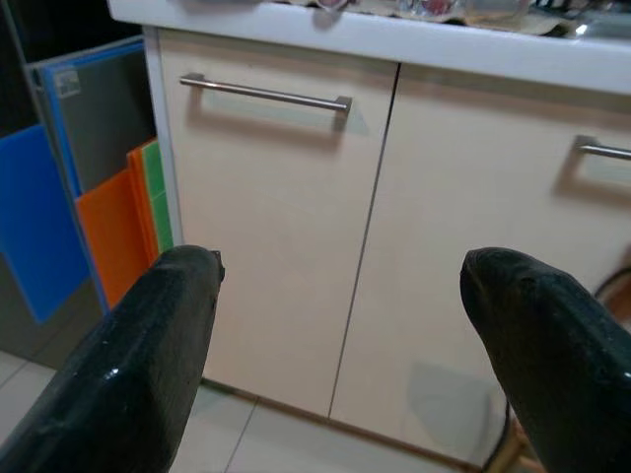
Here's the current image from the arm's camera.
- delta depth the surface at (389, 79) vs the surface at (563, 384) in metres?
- ~0.344 m
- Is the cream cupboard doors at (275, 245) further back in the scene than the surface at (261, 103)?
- yep
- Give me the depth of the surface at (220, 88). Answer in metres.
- ~0.451 m
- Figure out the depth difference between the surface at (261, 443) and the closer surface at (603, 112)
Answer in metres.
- ~0.452 m
